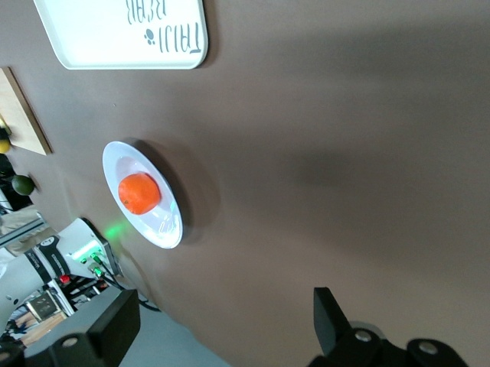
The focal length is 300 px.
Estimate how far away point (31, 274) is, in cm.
82.5
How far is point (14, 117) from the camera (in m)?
0.872
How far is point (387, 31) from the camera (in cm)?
21.8
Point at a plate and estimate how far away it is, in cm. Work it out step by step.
Position in the image: (164, 225)
Opposite edges: (110, 143), (175, 245)
Size in the image = sqrt((175 - 110)**2 + (245 - 143)**2) = 121 px
Physical size ~ 21.3 cm
Depth = focal length * physical size / size in the image = 300 * 21.3 / 121 = 52.8 cm
